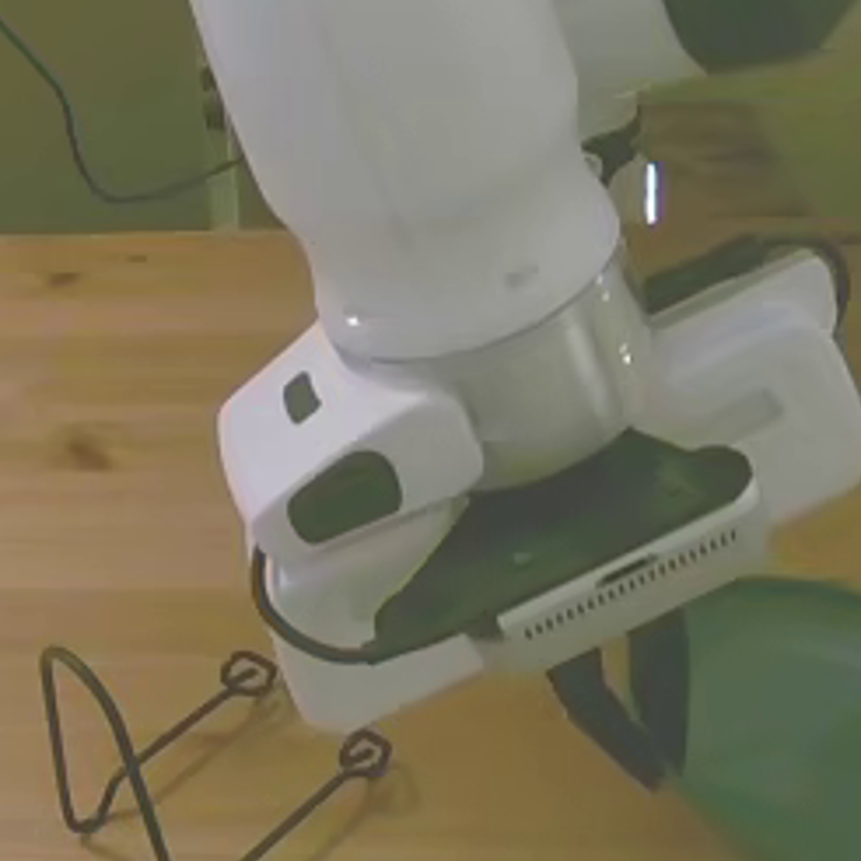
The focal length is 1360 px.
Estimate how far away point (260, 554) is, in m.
0.388
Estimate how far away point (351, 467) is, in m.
0.362
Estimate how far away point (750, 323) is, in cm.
39.2
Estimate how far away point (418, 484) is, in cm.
36.6
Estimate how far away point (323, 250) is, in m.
0.347
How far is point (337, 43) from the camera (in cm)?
30.4
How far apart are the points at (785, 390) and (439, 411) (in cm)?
11.6
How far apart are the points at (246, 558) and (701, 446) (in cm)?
14.0
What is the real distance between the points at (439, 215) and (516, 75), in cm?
3.8
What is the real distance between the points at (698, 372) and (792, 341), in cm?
3.0
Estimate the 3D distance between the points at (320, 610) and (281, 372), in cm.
7.1
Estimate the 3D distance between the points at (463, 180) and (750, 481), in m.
0.155
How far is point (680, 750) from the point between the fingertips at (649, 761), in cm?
1.9
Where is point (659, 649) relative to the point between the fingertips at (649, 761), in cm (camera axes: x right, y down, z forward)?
-0.4, -4.9, -3.8
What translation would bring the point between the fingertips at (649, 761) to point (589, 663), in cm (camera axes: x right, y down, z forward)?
-2.8, -4.5, -4.2
